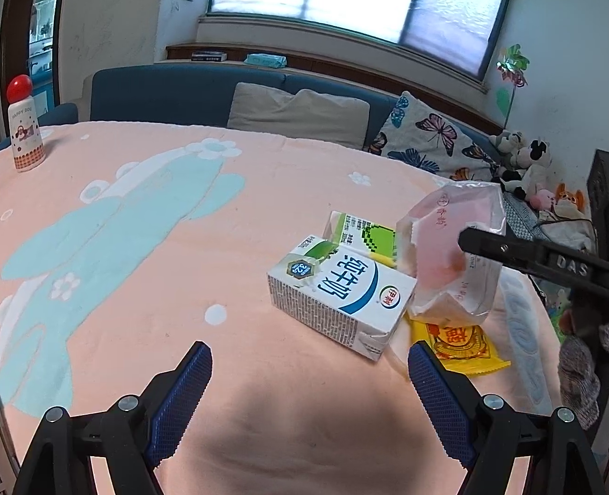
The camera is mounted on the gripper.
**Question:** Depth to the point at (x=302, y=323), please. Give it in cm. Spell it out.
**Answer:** twenty-four centimetres

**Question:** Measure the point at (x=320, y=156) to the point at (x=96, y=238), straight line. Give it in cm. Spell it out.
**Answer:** thirty-nine centimetres

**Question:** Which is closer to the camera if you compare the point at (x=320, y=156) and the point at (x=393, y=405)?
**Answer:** the point at (x=393, y=405)

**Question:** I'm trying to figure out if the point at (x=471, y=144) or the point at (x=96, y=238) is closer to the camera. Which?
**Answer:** the point at (x=96, y=238)

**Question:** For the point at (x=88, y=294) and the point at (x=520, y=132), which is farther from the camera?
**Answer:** the point at (x=520, y=132)

